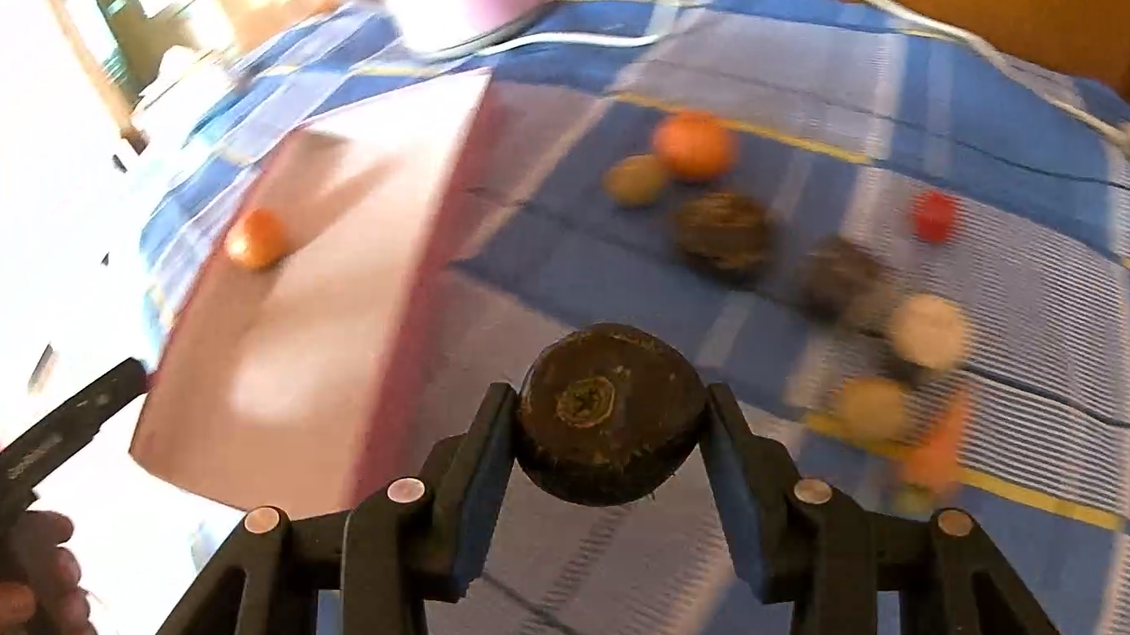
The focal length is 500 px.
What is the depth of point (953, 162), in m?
0.240
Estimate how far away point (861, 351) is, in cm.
18.6
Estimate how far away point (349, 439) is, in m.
0.190
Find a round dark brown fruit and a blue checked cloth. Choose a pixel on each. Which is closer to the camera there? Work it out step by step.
Round dark brown fruit: pixel (611, 403), depth ≈ 10.3 cm
Blue checked cloth: pixel (846, 96), depth ≈ 29.1 cm
Comparison: 10.3 < 29.1
Closer to the camera: round dark brown fruit
